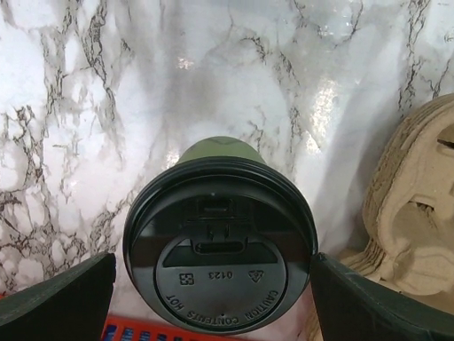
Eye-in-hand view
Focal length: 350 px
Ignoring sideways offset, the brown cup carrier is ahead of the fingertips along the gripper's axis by 8.3 centimetres.
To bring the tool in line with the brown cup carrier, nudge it right.
